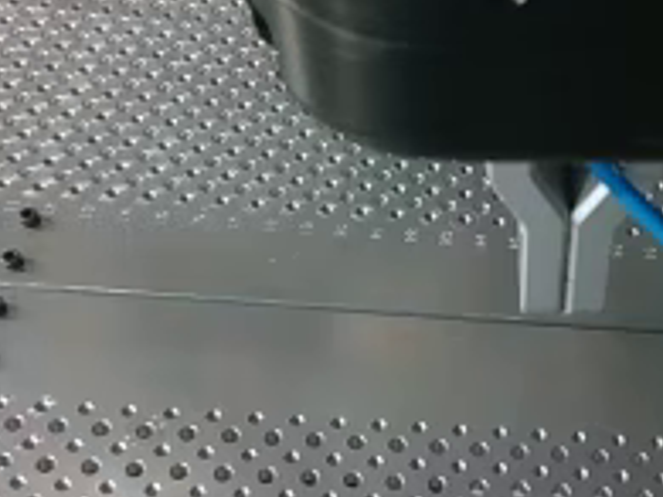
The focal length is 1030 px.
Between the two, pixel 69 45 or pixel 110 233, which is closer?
pixel 110 233

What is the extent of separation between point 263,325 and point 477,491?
0.14 m

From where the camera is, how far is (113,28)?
2.311 feet

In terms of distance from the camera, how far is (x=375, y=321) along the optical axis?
21.75 inches

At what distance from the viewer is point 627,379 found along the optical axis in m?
0.53

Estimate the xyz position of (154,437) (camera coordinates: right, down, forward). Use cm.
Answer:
(-8.3, 9.0, 51.1)

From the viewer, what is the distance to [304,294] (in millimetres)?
564

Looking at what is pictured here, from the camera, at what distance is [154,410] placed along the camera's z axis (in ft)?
1.71

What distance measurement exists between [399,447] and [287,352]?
0.256 feet

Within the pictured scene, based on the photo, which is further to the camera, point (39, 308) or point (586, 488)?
point (39, 308)

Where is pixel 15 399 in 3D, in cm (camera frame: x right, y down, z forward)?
(-14.9, 7.2, 52.5)

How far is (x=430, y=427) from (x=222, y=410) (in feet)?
0.33

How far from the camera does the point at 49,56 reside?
0.69 meters

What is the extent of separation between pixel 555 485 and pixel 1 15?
470 millimetres

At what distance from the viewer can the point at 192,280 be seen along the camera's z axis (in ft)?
1.87

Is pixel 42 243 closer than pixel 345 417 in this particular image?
No

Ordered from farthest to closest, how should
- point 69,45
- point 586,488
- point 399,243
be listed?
point 69,45 > point 399,243 > point 586,488

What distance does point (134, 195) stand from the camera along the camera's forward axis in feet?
2.00

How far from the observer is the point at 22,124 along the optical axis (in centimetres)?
64.6

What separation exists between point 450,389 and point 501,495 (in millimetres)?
63

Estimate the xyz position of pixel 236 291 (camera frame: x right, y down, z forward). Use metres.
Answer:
(-0.050, 0.023, 0.567)

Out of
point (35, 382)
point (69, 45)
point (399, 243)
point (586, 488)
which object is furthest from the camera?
point (69, 45)

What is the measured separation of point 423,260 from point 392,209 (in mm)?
42
